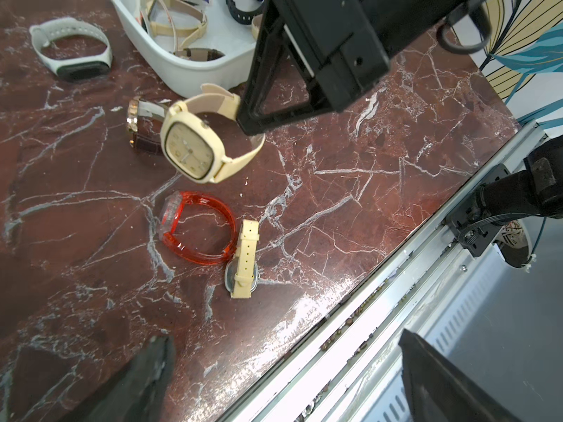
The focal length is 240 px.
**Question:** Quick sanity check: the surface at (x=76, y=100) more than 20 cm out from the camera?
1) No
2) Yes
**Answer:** 2

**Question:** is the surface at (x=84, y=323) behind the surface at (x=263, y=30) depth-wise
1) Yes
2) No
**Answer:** 1

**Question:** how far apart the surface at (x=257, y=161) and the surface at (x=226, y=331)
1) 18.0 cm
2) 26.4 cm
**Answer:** 1

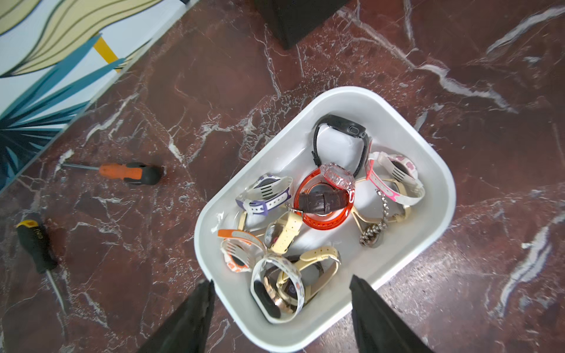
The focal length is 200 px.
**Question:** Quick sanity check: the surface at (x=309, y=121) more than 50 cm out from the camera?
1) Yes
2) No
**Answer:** 2

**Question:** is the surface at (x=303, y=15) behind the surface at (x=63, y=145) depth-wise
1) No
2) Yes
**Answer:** 1

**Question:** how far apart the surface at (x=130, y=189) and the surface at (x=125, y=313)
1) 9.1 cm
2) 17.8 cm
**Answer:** 2

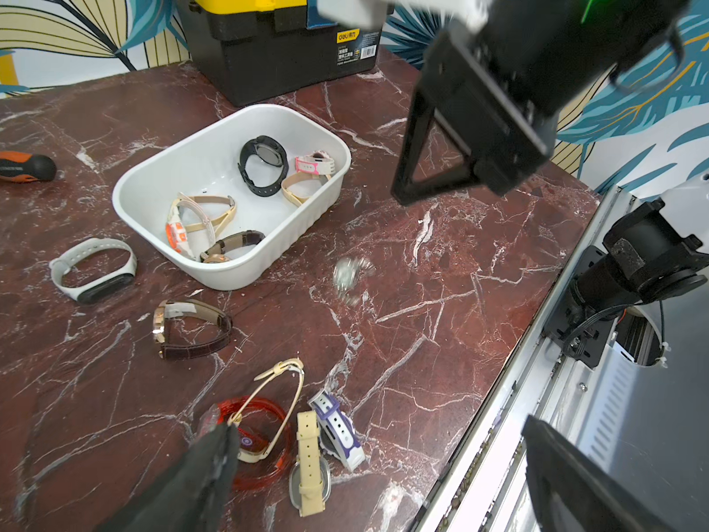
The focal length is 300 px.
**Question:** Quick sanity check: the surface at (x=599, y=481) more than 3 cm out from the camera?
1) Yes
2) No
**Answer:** 1

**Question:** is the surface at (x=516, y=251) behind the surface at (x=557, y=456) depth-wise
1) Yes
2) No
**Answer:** 1

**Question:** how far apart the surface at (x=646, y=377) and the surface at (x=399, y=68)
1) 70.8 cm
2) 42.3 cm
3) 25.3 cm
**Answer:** 1

